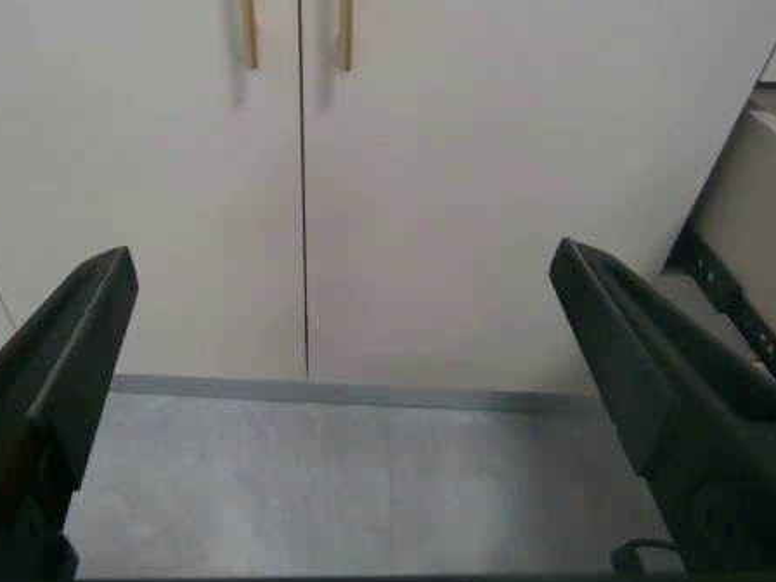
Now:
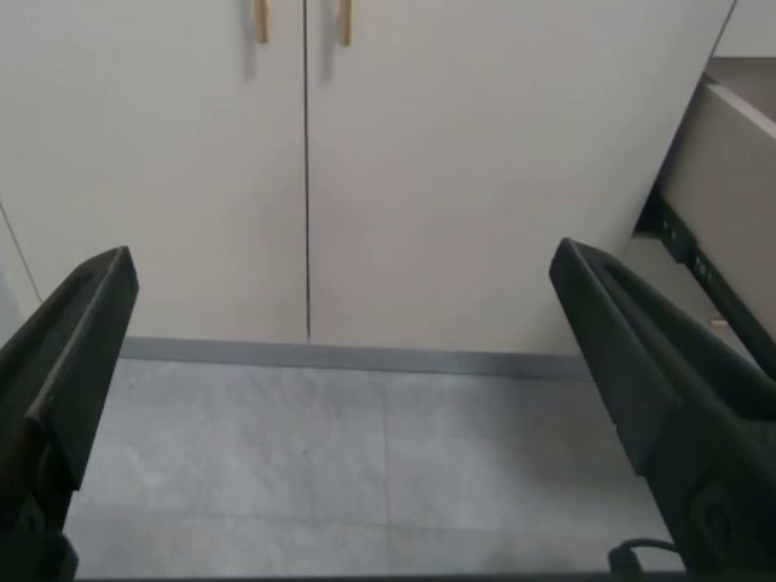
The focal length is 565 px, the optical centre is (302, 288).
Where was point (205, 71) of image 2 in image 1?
[189, 98]
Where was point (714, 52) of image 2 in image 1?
[763, 75]
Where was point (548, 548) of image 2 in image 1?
out of view
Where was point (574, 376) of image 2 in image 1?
[591, 412]
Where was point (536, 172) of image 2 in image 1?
[556, 205]
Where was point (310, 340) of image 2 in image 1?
[309, 378]
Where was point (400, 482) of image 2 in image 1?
[407, 533]
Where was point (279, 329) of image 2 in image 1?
[274, 364]
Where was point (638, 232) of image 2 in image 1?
[669, 267]
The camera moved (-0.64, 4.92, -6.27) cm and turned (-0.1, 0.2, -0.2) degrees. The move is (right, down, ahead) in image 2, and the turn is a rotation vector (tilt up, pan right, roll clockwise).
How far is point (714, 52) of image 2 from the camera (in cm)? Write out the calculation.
In image 1: (763, 75)
Lens distortion: too large to triangulate
Depth by eye ≈ 57.2 cm
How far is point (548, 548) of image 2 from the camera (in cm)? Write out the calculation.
In image 1: out of view, so can't triangulate
Depth by eye ≈ 77.7 cm
